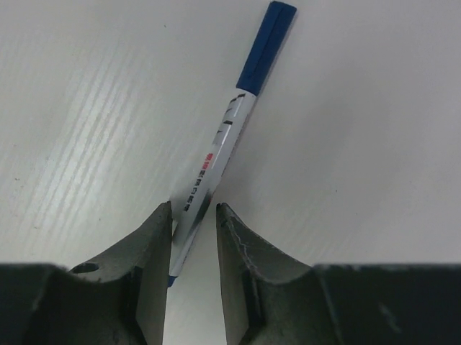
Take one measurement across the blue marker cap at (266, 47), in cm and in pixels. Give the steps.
Physical size ≈ 1.1 cm
Opposite edges: (253, 42), (276, 51)
Apparent size = √((276 - 253)² + (51 - 42)²) = 25 px
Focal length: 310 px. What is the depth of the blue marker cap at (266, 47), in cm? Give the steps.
Depth = focal length · physical size / apparent size = 310 · 1.1 / 25 = 13.6 cm
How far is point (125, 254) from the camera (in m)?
0.09
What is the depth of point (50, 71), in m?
0.14
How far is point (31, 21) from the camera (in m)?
0.14
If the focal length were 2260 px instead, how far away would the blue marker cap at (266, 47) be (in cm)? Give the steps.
Depth = focal length · physical size / apparent size = 2260 · 1.1 / 25 = 99.4 cm
